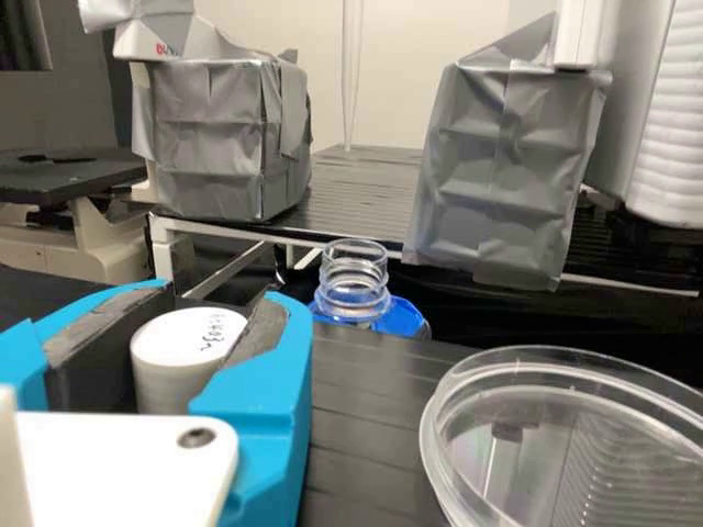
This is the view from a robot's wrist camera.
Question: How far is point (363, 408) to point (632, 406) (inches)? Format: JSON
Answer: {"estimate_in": 3.6}

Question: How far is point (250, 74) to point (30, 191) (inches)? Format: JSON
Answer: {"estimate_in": 7.1}

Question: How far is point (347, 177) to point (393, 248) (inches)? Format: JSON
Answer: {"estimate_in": 9.4}

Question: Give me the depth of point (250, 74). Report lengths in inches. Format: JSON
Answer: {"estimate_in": 12.7}

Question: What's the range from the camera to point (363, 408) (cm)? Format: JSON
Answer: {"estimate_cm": 16.8}

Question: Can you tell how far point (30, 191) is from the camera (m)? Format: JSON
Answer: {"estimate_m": 0.346}

